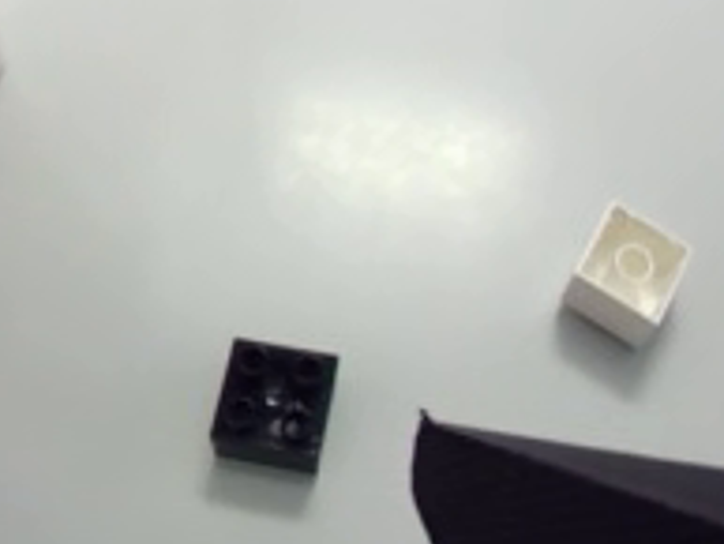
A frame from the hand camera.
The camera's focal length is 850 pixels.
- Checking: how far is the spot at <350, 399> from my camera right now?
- 26.0 cm, roughly.
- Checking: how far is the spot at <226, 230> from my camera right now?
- 28.4 cm, roughly.
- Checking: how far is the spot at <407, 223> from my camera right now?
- 28.9 cm, roughly.
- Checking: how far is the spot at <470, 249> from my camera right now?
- 28.5 cm, roughly.
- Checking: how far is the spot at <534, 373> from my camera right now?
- 26.7 cm, roughly.
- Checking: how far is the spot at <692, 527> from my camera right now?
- 6.0 cm, roughly.
